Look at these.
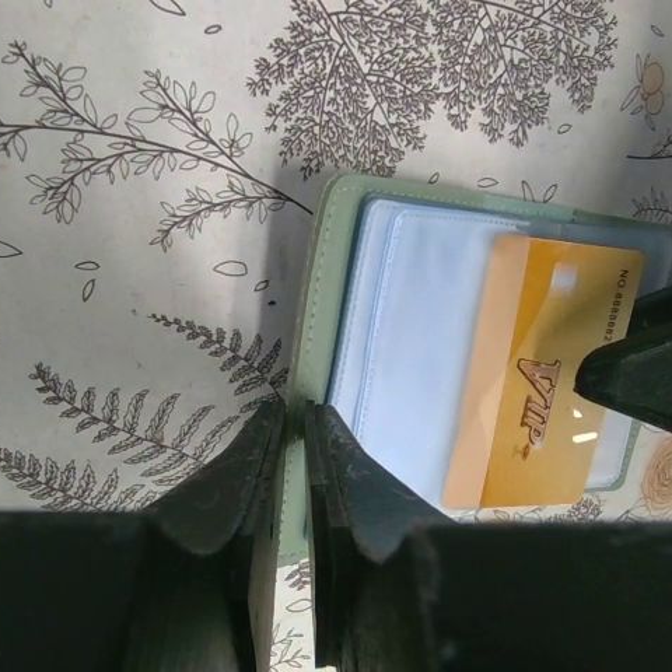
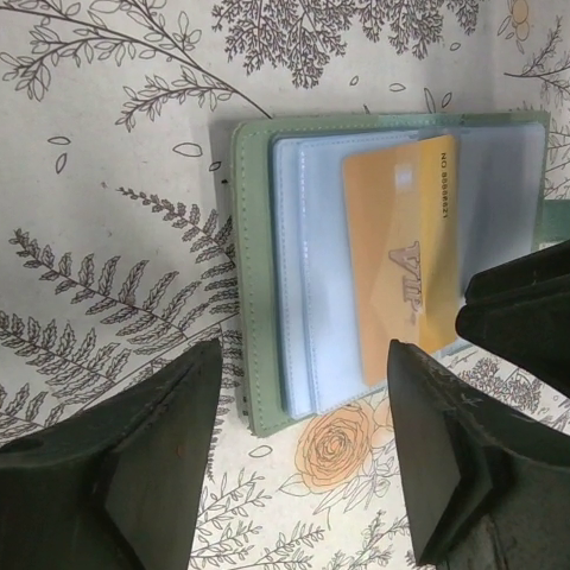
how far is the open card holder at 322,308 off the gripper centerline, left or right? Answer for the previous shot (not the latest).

0.6 cm right.

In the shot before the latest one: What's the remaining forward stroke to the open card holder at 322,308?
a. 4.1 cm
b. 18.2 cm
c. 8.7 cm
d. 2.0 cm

d

